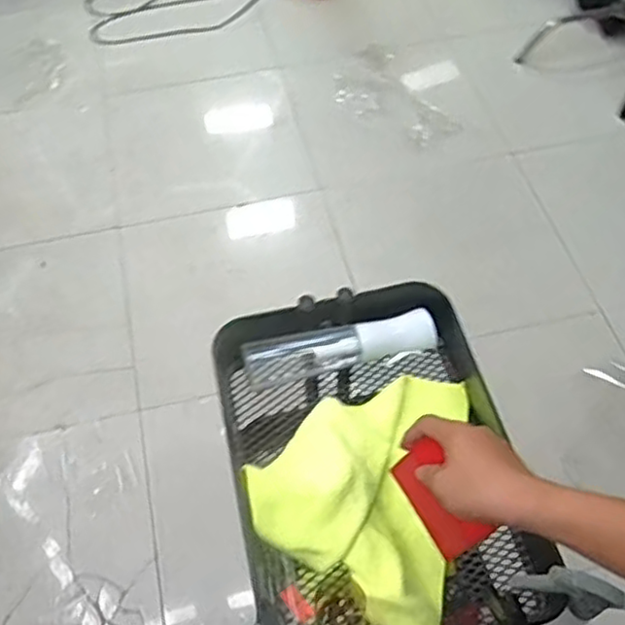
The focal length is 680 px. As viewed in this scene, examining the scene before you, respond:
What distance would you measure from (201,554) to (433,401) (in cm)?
78.0

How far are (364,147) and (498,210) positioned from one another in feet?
1.476

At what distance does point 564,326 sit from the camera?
64.90 inches

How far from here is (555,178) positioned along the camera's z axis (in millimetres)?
2097

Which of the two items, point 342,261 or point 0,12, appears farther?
point 0,12

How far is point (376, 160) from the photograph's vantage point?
6.559ft

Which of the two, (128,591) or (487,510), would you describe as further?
(128,591)

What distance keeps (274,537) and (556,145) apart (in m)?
1.801

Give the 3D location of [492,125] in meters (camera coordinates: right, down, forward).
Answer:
(0.574, -0.594, 2.193)

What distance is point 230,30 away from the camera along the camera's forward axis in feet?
8.348

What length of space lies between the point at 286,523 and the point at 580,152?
5.833ft

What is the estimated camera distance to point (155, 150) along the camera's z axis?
85.42 inches

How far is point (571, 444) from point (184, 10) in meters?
2.029

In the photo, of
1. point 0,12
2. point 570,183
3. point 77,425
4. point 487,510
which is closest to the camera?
point 487,510

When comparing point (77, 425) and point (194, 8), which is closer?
point (77, 425)

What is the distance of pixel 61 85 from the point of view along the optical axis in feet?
7.356

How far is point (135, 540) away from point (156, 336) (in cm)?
51.9

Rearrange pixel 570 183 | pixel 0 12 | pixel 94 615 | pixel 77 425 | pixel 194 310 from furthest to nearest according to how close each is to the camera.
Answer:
1. pixel 0 12
2. pixel 570 183
3. pixel 194 310
4. pixel 77 425
5. pixel 94 615

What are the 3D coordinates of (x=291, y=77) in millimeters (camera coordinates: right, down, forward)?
(-67, -733, 2151)

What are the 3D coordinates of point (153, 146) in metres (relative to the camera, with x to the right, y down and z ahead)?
(-0.505, -0.525, 2.171)

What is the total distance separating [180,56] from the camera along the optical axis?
257.1 cm

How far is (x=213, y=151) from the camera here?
2214 mm

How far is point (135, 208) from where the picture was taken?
2.116 metres
